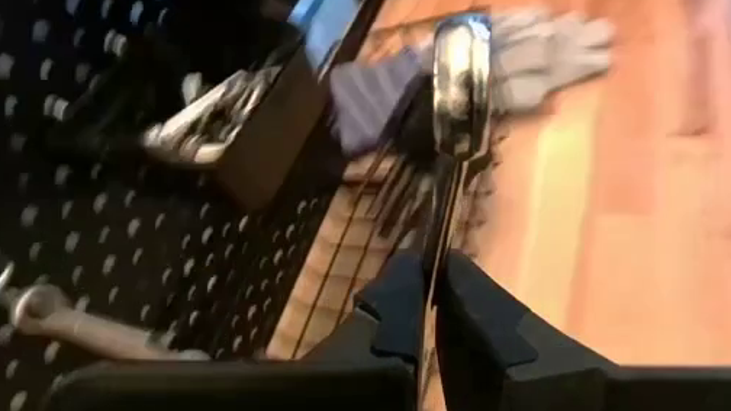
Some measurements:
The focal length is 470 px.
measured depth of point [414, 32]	63.1cm.
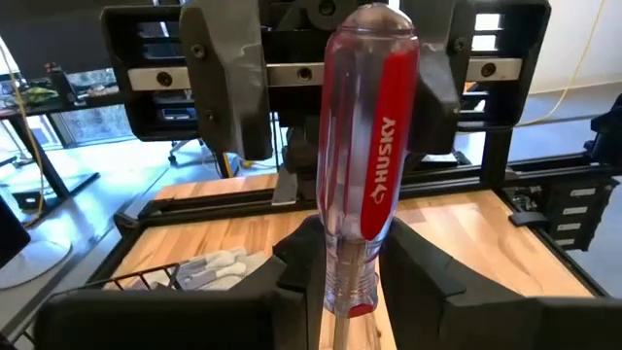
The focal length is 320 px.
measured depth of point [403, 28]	6.8cm.
